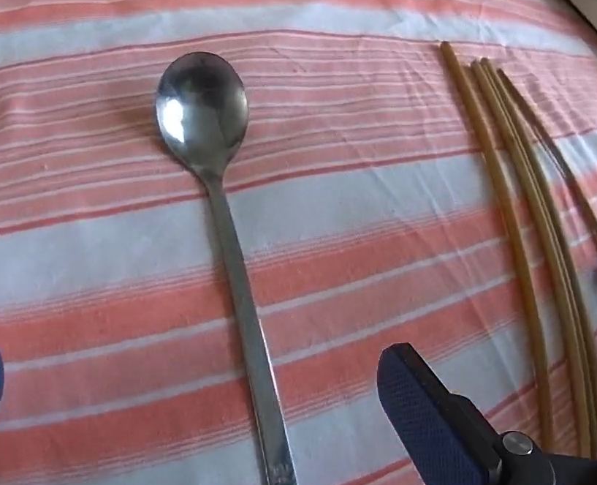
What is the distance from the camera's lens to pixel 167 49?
7.28 inches

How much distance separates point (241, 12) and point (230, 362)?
0.17 metres

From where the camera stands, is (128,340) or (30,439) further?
(128,340)

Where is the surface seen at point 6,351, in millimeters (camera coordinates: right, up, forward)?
(-85, -34, 111)

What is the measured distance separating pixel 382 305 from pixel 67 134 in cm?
13.3

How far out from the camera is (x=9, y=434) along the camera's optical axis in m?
0.10

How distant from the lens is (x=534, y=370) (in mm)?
170

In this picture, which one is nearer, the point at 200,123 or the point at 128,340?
the point at 128,340

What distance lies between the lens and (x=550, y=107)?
0.898 feet

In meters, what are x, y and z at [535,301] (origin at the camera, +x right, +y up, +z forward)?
(0.109, -0.027, 0.183)

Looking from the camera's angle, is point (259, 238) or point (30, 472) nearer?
point (30, 472)

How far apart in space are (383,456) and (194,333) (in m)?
0.07

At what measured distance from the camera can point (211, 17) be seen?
203mm

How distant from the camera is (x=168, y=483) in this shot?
0.369 feet

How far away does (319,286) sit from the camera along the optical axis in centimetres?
15.6

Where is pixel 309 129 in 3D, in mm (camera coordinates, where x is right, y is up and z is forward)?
(6, 47, 186)

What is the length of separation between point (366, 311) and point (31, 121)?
0.14 m

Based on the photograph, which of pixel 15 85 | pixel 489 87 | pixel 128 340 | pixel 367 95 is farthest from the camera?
pixel 489 87

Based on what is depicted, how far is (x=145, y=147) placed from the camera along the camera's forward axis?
0.16 meters

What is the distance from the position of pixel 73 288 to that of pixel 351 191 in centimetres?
11.0

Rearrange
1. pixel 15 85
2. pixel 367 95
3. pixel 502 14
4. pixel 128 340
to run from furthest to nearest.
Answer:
pixel 502 14 > pixel 367 95 > pixel 15 85 > pixel 128 340

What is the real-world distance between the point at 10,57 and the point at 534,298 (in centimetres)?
25.6

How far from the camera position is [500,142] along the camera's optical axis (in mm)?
233
